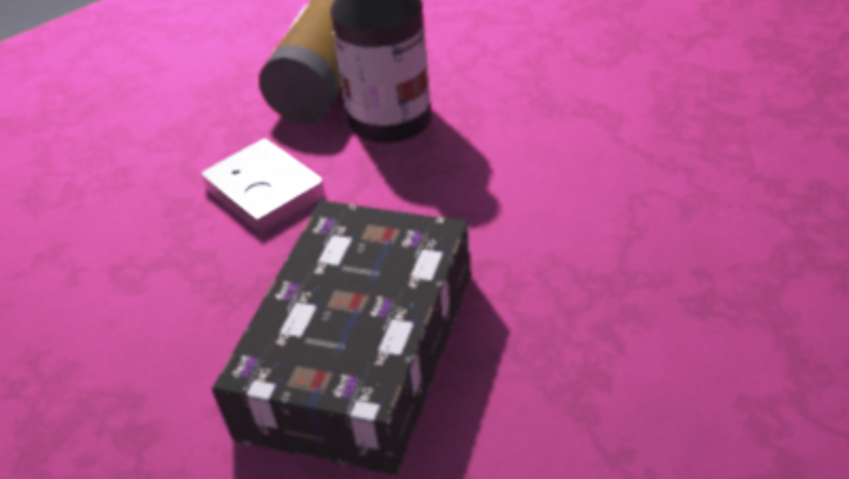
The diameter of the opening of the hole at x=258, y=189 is 1.9 cm.
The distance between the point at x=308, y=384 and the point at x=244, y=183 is 20.1 cm.
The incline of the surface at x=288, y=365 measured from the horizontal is 0 degrees.
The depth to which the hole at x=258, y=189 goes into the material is 0.4 cm.
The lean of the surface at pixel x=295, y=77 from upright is 0 degrees.
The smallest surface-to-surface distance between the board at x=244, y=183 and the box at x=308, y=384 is 4.6 cm.
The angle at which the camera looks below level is 42 degrees.
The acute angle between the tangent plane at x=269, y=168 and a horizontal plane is 0 degrees.
